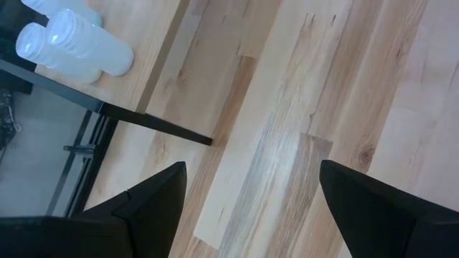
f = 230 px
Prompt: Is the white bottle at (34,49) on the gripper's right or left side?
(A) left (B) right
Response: A

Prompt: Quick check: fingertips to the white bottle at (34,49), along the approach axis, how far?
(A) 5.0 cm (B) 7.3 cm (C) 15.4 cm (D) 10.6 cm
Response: D

